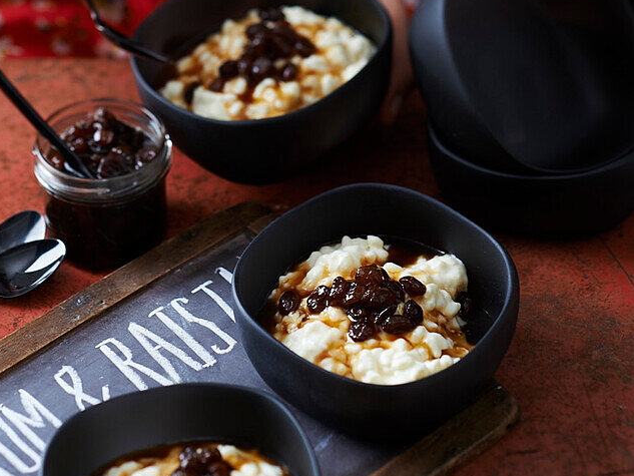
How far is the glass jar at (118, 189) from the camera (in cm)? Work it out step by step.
Opposite edges: (103, 100), (103, 272)
True size ≈ 8.5 cm
Size in the image = 272 - 100 = 172 px
Focal length ≈ 1640 px
Distance from the camera = focal length · true size / size in the image = 1640 · 8.5 / 172 = 81.0 cm
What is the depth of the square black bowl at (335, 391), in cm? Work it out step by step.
Opposite edges: (233, 308), (519, 308)
True size ≈ 12.9 cm
Size in the image = 519 - 233 = 286 px
Distance from the camera = focal length · true size / size in the image = 1640 · 12.9 / 286 = 74.0 cm
